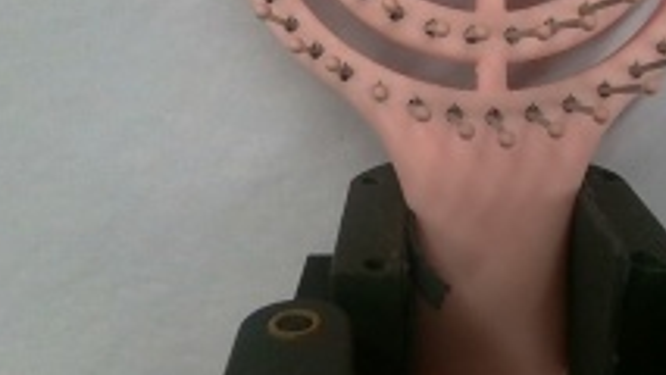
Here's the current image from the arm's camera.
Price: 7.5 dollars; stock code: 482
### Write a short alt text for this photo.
A pink hairbrush with its handle between the dark jaws of a gripper, against a plain pale surface.

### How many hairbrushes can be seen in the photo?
There is one hairbrush.

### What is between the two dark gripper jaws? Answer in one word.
Hairbrush

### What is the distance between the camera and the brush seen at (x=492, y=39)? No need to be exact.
3 in.

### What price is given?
7.5 dollars

